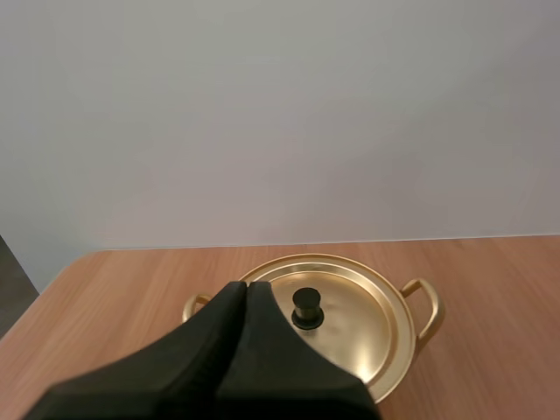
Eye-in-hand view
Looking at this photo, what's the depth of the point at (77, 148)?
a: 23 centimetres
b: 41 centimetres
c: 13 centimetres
b
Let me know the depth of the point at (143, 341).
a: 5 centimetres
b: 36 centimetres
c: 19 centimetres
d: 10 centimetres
b
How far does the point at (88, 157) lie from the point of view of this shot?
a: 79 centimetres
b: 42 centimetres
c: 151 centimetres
b
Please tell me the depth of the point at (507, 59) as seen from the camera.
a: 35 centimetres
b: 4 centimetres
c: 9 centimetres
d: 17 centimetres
a
